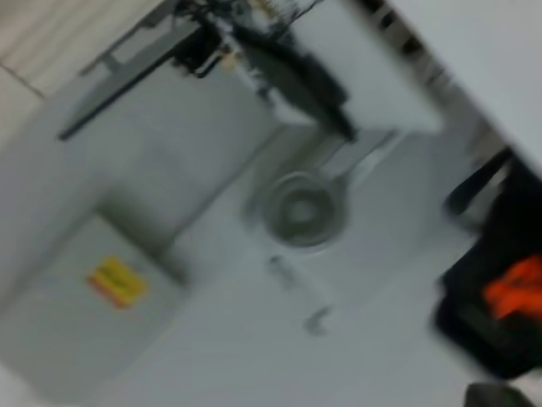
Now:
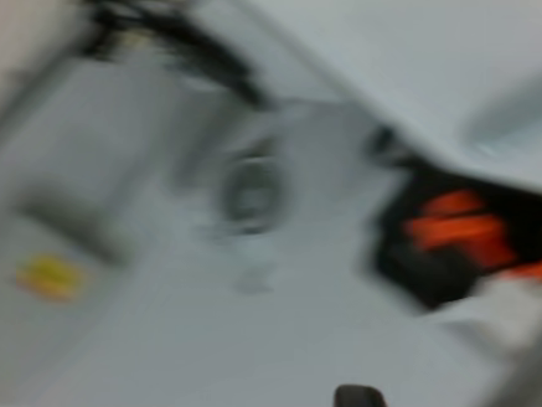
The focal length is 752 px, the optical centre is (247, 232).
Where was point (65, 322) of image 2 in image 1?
[125, 333]
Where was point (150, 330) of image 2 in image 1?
[206, 357]
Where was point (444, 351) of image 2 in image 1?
out of view
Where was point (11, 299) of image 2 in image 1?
[79, 302]
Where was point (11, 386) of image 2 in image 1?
[63, 388]
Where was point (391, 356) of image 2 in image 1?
out of view
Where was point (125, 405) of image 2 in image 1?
out of view
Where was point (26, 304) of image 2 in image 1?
[92, 310]
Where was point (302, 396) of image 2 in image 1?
out of view
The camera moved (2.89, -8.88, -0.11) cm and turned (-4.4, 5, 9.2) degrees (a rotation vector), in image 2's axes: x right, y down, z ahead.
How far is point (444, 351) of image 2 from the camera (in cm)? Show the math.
Match in image 1: out of view, so can't triangulate
Depth by eye ≈ 344.1 cm
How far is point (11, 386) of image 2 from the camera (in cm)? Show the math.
Match in image 1: (63, 388)
Lens distortion: small
Corrected for the turn = (63, 388) rotated by (4.4, -5, -9.2) degrees = (19, 365)
Shift in y = 365 - 386 = -21 px
Pixels from centre = 365 - 232 = 133 px
Depth = (focal length · move down - pixels from centre · move ahead) / shift = (752 · (-8.88) - 133 · (-0.11)) / (-21) = (-6677.76 - (-14.63)) / (-21) = -6663.13 / (-21) = 317.3 cm
